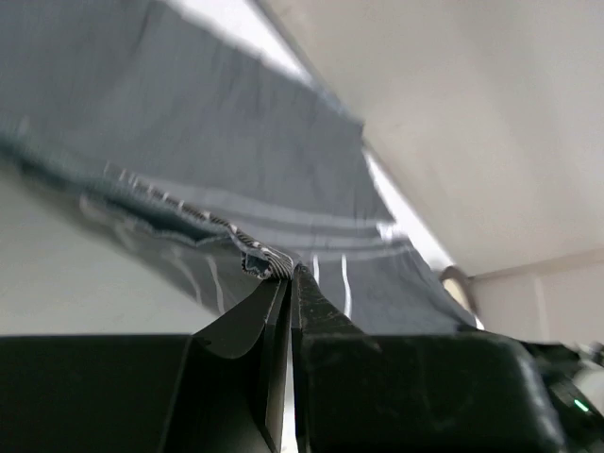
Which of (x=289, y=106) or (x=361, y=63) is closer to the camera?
(x=289, y=106)

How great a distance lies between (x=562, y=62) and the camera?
526 millimetres

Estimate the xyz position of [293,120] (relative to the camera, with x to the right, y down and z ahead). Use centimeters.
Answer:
(-1.5, -15.4, 50.9)

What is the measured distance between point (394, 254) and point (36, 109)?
1.646ft

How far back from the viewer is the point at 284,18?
1.776 ft

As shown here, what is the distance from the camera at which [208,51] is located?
0.412 metres

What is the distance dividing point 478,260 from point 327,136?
0.590m

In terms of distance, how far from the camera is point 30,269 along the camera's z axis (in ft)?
0.765

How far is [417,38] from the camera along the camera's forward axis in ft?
1.749

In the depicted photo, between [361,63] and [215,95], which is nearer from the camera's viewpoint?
[215,95]

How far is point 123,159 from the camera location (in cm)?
29.1

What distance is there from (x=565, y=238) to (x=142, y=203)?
2.921 ft

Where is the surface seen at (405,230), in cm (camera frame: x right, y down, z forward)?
(19.6, -0.2, 72.0)

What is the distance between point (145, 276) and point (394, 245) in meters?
0.418

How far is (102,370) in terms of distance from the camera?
32 mm

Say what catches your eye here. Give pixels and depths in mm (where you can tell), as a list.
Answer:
- cloth [236,142]: 404 mm
- frayed hem [269,262]

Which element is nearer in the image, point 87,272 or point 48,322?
point 48,322

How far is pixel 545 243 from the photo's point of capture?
0.847m
